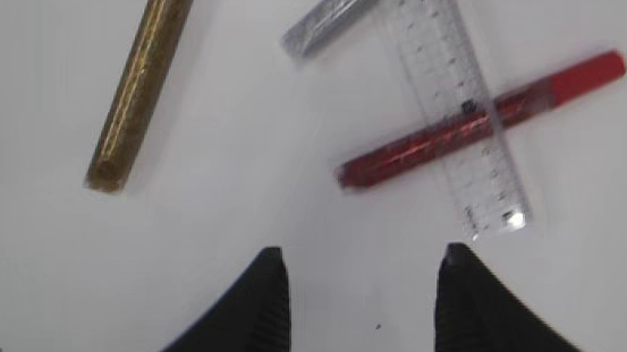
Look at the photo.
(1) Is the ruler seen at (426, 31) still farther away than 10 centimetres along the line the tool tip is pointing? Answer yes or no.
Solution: Yes
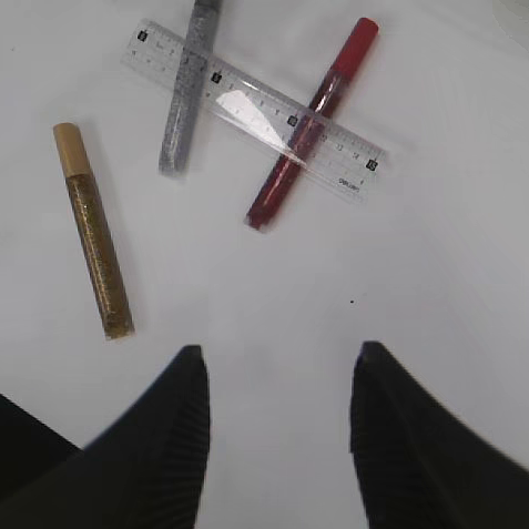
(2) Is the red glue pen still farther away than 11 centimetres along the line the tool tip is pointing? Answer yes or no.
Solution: Yes
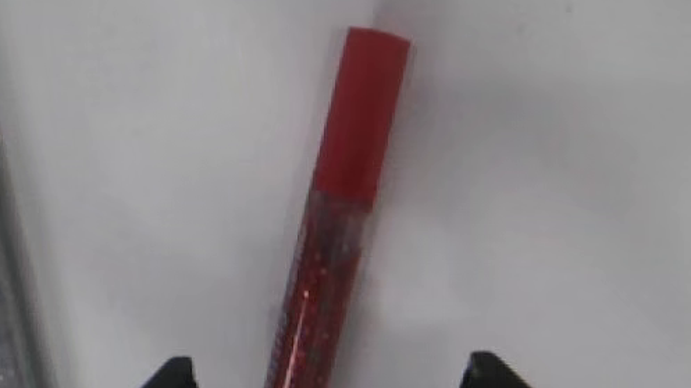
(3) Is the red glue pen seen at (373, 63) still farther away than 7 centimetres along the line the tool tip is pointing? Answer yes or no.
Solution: No
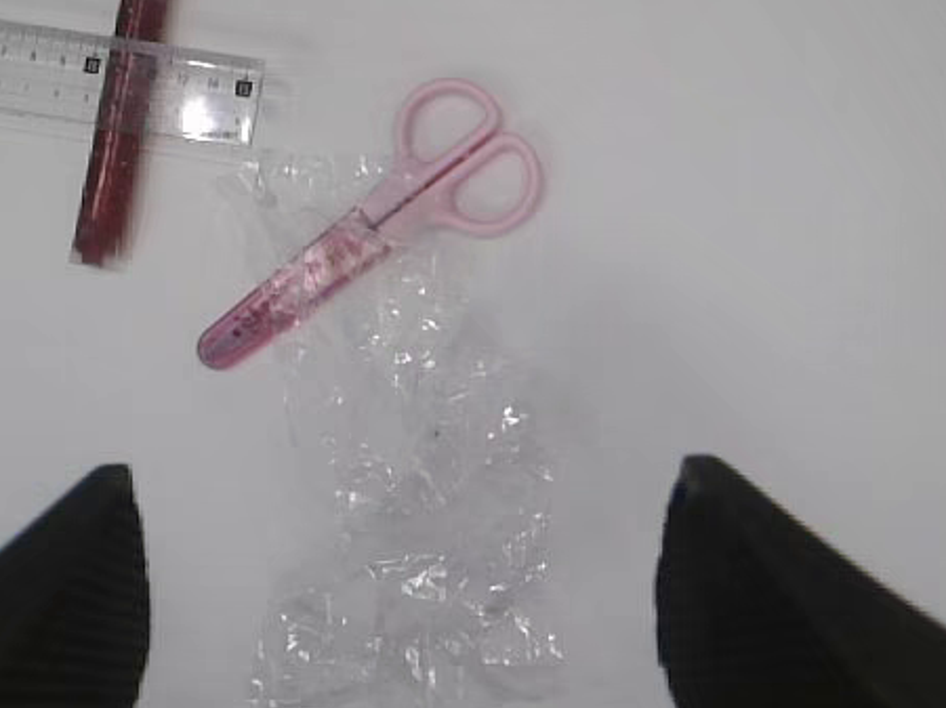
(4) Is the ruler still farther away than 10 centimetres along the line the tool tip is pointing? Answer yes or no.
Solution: Yes
